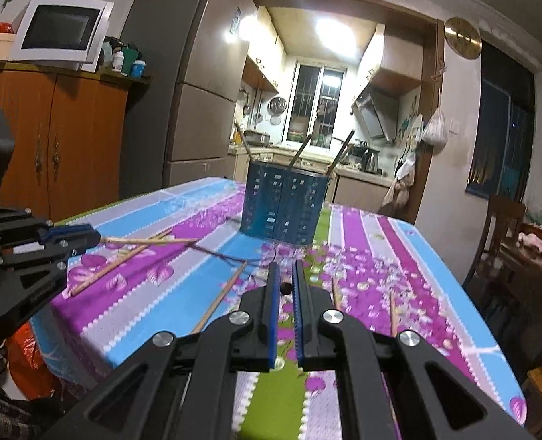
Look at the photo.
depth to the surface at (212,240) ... 430 millimetres
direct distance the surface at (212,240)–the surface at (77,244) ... 282 millimetres
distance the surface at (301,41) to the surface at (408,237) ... 3122 millimetres
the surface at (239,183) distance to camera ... 898 millimetres
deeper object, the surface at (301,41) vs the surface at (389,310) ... the surface at (301,41)
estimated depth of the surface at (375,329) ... 261 millimetres
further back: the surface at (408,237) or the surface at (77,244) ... the surface at (408,237)
